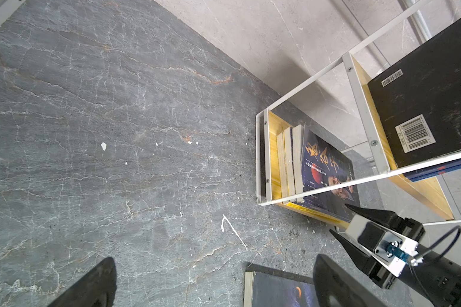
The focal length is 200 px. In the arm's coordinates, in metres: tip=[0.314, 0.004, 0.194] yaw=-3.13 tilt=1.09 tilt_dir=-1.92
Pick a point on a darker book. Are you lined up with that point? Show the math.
Darker book: pixel (437, 95)
Going straight down, the gripper lands at: (129, 274)
Gap right in the picture ≈ 0.247 m
Gap up in the picture ≈ 0.165 m
Picture right, in the arm's axes = (cos(yaw), sin(yaw)) = (cos(-3.13), sin(-3.13)) = (-1.000, -0.012)
Picture up, in the arm's axes = (-sin(yaw), cos(yaw)) = (0.012, -1.000)
Move = gap right × picture right + gap up × picture up = 0.247 × (-1.000, -0.012) + 0.165 × (0.012, -1.000) = (-0.245, -0.168) m
New position = tip + move = (0.314, 0.004) + (-0.245, -0.168) = (0.069, -0.164) m
Length of the move = √((-0.245)² + (-0.168)²) = 0.297 m
Lined up (within 0.02 m)? 0.297 ≥ 0.02, so no
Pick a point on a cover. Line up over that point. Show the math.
Cover: pixel (326, 167)
Going straight down, the gripper lands at: (129, 274)
Gap right in the picture ≈ 0.318 m
Gap up in the picture ≈ 0.172 m
Picture right, in the arm's axes = (cos(yaw), sin(yaw)) = (cos(-3.13), sin(-3.13)) = (-1.000, -0.012)
Picture up, in the arm's axes = (-sin(yaw), cos(yaw)) = (0.012, -1.000)
Move = gap right × picture right + gap up × picture up = 0.318 × (-1.000, -0.012) + 0.172 × (0.012, -1.000) = (-0.316, -0.176) m
New position = tip + move = (0.314, 0.004) + (-0.316, -0.176) = (-0.002, -0.172) m
Length of the move = √((-0.316)² + (-0.176)²) = 0.362 m
Lined up already (within 0.02 m)? 0.362 ≥ 0.02, so no
